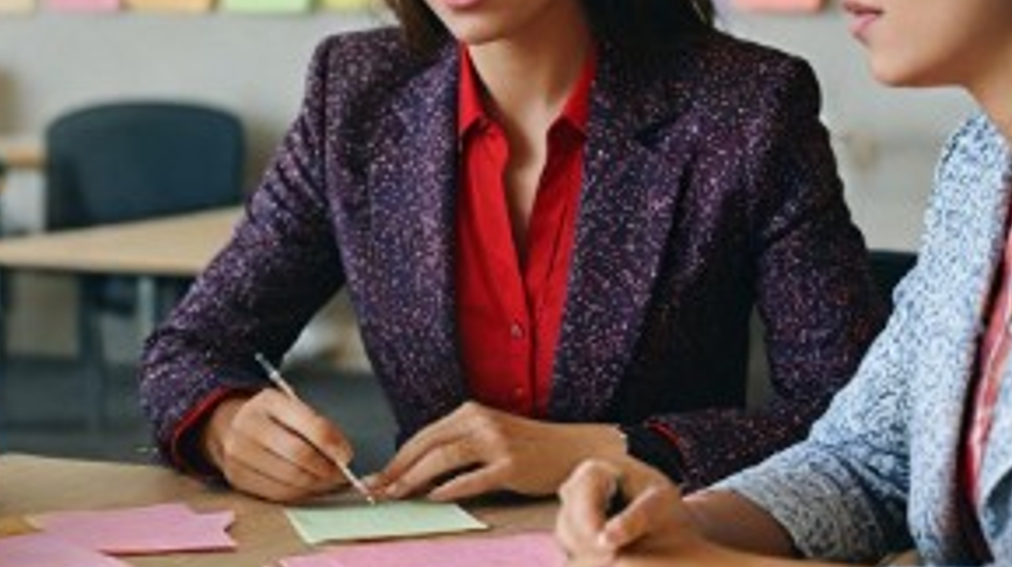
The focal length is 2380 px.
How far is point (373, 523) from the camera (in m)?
1.819
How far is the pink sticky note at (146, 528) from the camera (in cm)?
179.2
